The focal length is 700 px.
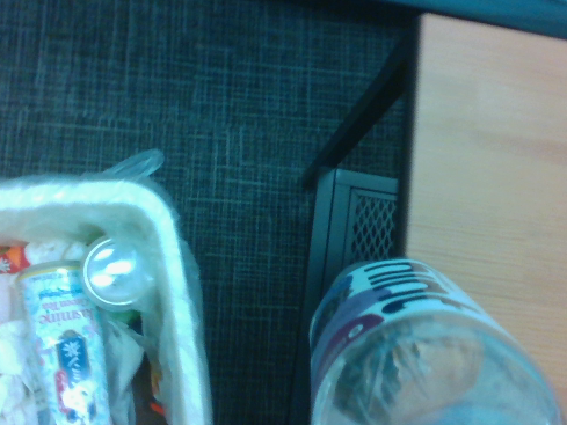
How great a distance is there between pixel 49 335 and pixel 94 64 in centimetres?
49.0

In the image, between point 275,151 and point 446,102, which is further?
point 275,151

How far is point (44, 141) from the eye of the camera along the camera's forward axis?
2.981 feet

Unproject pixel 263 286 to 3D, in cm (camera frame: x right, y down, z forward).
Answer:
(-2.6, 9.7, 92.0)

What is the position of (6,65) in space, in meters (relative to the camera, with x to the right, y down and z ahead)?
(-0.359, -0.191, 0.918)

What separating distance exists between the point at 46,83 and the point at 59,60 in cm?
3.6

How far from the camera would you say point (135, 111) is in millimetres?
931

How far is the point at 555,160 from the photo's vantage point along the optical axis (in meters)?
0.431

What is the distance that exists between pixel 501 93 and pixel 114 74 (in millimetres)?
626

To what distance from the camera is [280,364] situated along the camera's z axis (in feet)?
2.977

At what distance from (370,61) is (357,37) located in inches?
1.58

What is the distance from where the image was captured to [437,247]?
0.413 metres

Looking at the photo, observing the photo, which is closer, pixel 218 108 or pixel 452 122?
pixel 452 122

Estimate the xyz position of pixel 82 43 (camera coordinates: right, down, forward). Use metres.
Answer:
(-0.266, -0.225, 0.935)

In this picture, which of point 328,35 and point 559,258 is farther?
point 328,35

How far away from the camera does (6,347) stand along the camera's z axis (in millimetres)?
553

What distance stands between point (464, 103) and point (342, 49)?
0.585 m

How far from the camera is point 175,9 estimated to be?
962 mm

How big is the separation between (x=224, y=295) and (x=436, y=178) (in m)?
0.535

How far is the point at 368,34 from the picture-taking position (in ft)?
3.282

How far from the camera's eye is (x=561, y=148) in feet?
1.421
